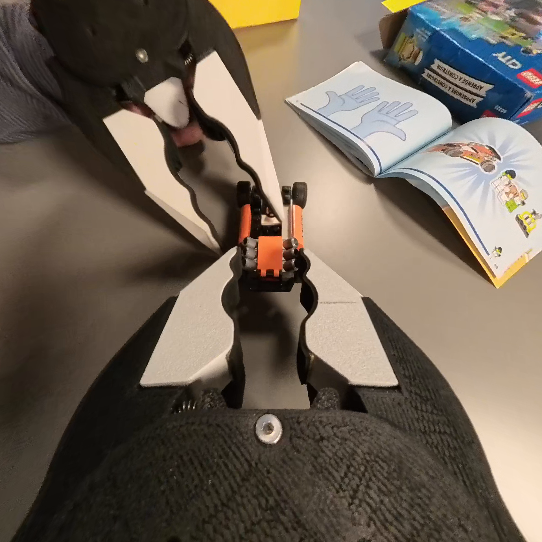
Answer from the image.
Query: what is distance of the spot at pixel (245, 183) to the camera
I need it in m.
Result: ~0.18 m.
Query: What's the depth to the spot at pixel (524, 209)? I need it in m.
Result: ~0.17 m.
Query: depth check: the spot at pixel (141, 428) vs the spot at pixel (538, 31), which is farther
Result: The spot at pixel (538, 31).
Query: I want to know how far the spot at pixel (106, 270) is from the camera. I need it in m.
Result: ~0.17 m.
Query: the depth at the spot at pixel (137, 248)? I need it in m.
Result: ~0.18 m.
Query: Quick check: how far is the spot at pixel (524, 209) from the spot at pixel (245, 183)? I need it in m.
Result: ~0.21 m.
